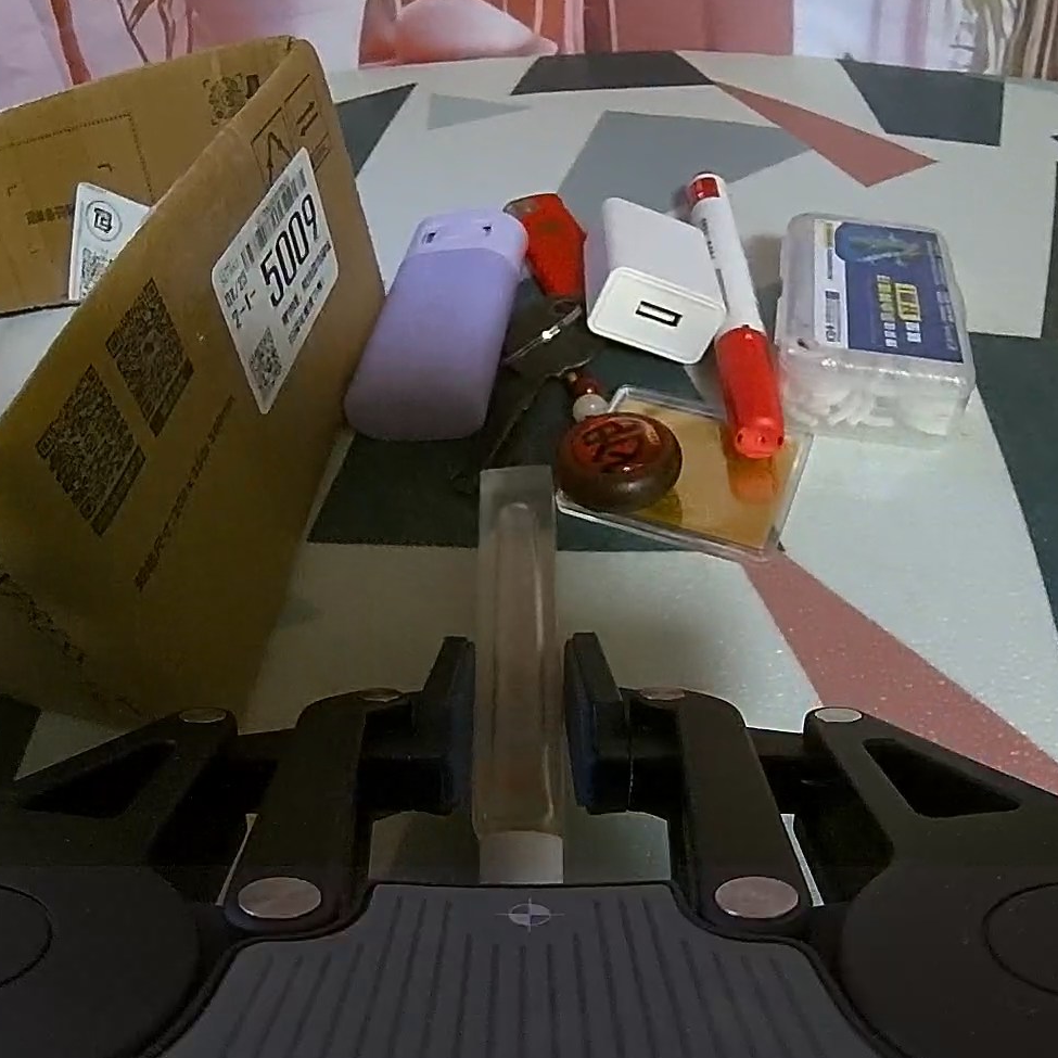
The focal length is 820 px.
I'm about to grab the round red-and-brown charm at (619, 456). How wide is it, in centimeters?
around 3.1 cm
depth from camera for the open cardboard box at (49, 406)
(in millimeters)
around 109 mm
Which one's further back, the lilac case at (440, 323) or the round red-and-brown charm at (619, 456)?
the lilac case
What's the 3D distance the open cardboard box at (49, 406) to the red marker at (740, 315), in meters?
around 0.185 m
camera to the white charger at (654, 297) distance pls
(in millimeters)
around 226 mm
